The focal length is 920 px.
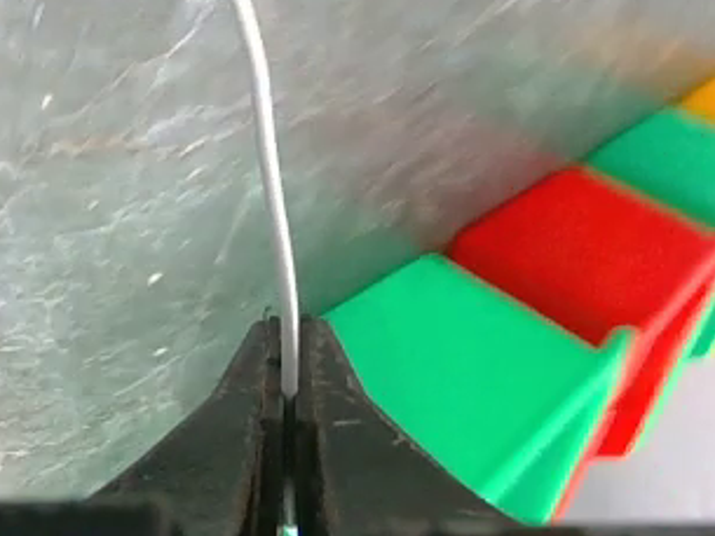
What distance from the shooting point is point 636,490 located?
772mm

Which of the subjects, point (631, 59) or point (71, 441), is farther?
point (631, 59)

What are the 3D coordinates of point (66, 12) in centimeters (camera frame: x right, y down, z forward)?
(-5.1, -4.5, 15.6)

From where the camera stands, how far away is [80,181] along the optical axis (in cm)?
17.9

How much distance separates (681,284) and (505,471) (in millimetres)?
132

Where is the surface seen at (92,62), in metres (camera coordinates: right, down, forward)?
(-0.049, -0.038, 0.166)

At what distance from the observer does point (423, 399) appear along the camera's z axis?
0.872 ft

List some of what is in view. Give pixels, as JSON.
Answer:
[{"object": "white cable", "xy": [270, 134]}]

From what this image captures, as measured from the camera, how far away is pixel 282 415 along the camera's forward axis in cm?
10.8

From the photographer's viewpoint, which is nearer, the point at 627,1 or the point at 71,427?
the point at 71,427

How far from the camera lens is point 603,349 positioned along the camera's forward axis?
0.295 m

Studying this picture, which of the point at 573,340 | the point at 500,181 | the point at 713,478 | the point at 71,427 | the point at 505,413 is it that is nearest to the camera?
the point at 71,427

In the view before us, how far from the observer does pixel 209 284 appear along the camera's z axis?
9.24 inches

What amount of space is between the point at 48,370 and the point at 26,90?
0.070 meters

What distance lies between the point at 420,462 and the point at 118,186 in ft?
0.386

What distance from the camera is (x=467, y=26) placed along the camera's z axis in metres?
0.279

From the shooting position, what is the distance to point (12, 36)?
0.149 metres

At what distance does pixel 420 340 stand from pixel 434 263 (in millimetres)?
47
